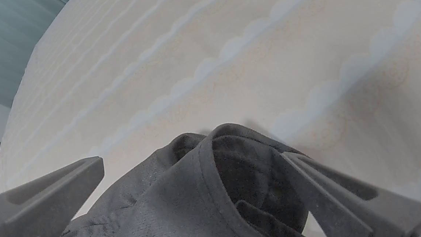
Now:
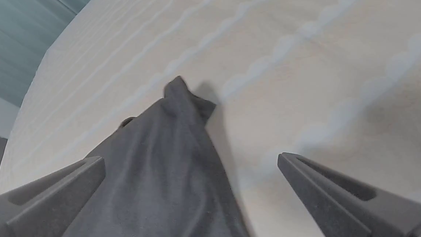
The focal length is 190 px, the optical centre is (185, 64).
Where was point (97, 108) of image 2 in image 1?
[107, 114]
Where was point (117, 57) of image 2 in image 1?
[128, 42]
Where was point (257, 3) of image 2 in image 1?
out of view
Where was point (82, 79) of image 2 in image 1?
[80, 75]
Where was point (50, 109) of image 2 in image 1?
[42, 113]
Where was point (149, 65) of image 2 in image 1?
[188, 49]
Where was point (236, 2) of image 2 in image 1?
out of view
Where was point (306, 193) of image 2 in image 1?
on the gripper
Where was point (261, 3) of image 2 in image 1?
out of view
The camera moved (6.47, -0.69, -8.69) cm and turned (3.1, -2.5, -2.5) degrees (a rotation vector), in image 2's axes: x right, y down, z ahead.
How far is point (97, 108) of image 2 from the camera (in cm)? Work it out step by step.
Same point in image 1: (107, 114)
Lens distortion: too large to triangulate
Estimated depth ≈ 31.1 cm
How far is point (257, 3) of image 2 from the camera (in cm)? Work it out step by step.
Same point in image 1: out of view, so can't triangulate
Estimated depth ≈ 21.3 cm
